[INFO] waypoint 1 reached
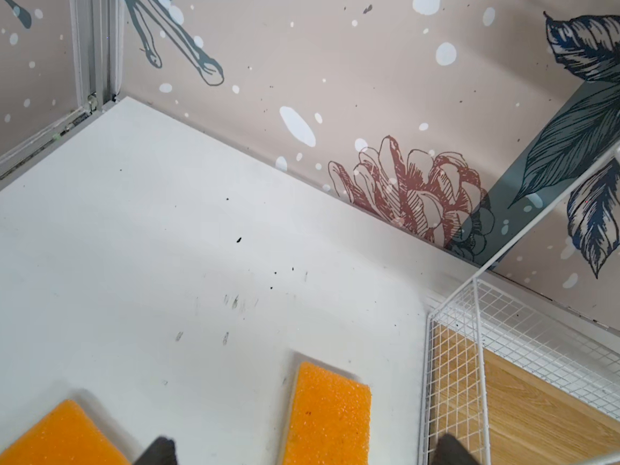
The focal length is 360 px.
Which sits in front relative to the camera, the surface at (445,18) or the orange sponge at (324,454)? The orange sponge at (324,454).
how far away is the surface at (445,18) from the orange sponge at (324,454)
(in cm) 42.4 cm.
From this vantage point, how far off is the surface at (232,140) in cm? 53.4 cm.
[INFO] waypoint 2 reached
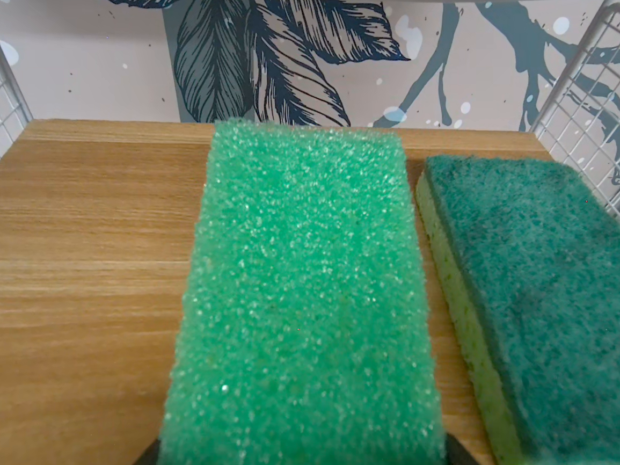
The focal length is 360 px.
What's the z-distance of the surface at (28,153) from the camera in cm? 17.8 cm.
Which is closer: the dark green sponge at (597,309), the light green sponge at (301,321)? The light green sponge.
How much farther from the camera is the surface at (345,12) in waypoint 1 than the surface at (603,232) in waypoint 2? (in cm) 28.2 cm.
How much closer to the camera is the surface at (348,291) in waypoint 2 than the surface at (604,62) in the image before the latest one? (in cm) 30.8 cm.
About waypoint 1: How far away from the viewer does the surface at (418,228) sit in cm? 56.8 cm.
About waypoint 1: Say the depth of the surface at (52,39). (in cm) 41.5 cm.
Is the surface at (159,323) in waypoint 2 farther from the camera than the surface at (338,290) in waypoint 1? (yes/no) No.
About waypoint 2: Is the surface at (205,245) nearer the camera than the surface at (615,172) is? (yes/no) Yes.
